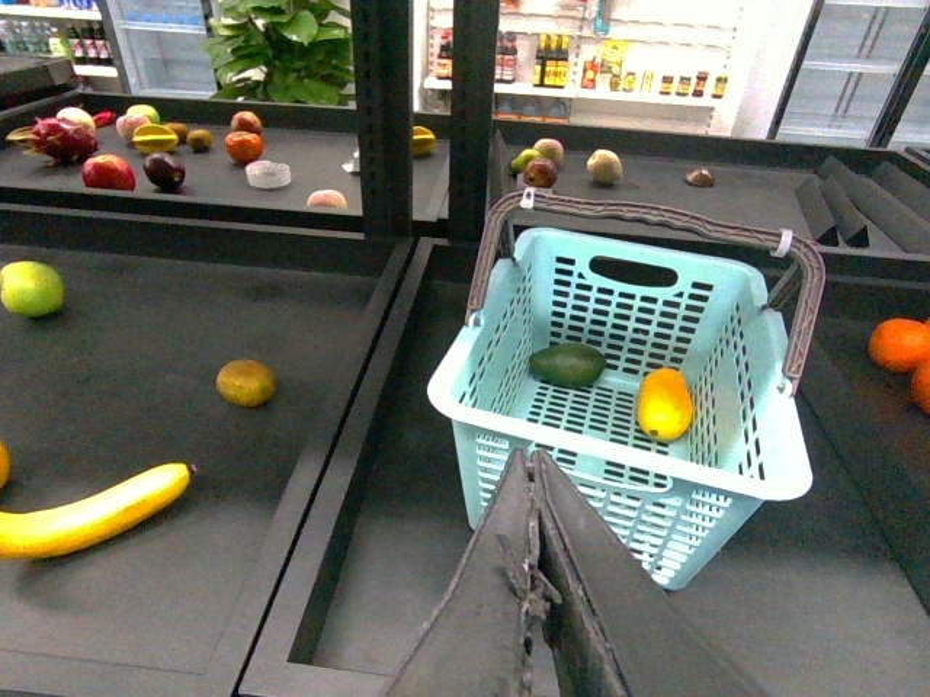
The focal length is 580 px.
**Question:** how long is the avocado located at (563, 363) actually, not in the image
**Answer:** 3.8 inches.

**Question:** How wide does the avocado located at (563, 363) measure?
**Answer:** 2.2 inches.

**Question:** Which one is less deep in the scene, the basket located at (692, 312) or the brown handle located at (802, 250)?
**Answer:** The brown handle.

